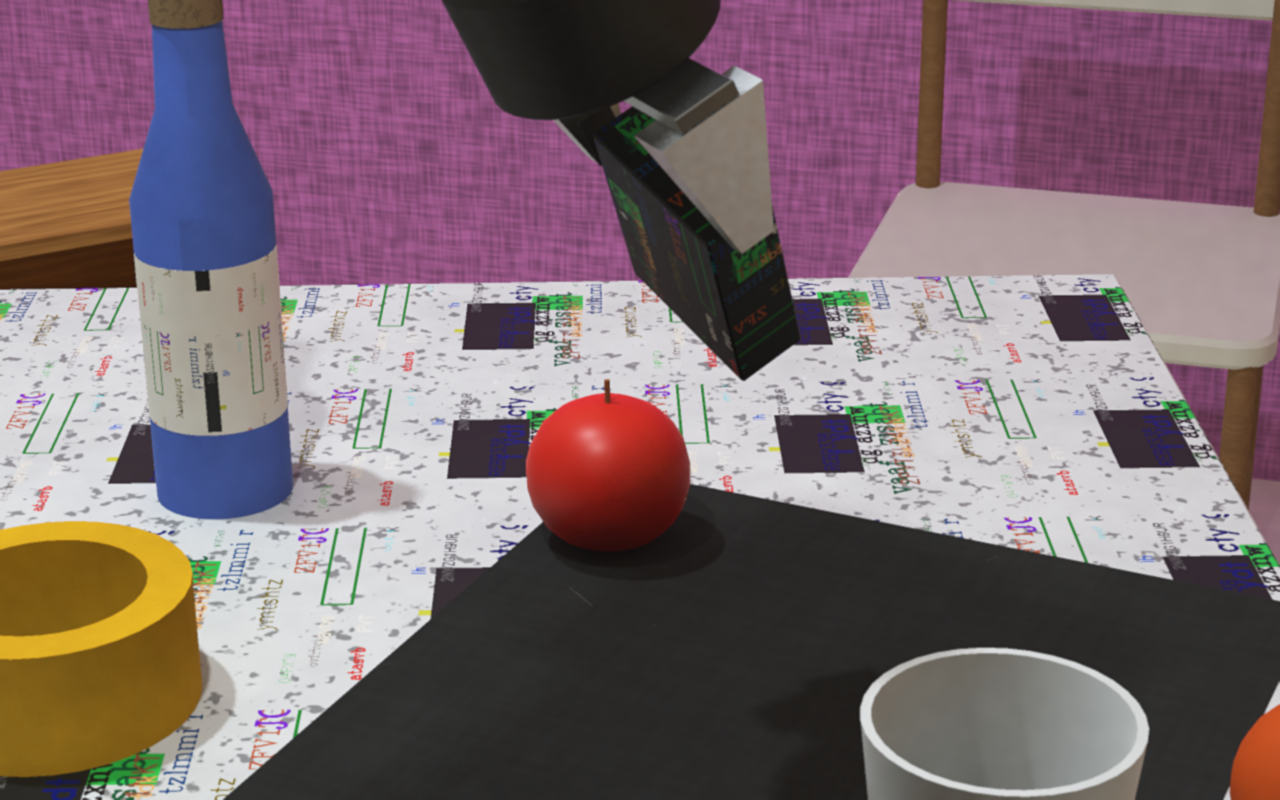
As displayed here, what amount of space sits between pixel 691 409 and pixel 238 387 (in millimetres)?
233

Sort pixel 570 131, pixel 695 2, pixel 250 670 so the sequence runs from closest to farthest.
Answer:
pixel 695 2 < pixel 570 131 < pixel 250 670

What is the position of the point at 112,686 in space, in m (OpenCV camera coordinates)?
(-0.188, 0.102, 0.872)

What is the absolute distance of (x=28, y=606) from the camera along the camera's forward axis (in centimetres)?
94.7

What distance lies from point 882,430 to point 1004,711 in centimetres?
41.9

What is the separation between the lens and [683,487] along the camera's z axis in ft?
3.334

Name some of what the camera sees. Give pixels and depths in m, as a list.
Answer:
- bottle (208, 283): 1.020 m

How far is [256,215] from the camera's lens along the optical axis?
102.2cm

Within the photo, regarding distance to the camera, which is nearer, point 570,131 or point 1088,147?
point 570,131

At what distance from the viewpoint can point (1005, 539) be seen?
3.414 feet

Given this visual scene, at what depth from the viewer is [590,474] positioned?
3.265 feet

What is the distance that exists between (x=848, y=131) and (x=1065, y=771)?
2450 millimetres

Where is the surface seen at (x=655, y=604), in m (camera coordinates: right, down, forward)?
(0.006, 0.083, 0.989)

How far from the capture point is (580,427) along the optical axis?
1004 millimetres

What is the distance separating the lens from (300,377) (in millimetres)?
1207

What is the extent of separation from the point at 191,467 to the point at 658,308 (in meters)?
0.320

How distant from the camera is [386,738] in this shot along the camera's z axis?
35.27 inches

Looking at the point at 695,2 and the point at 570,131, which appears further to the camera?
the point at 570,131
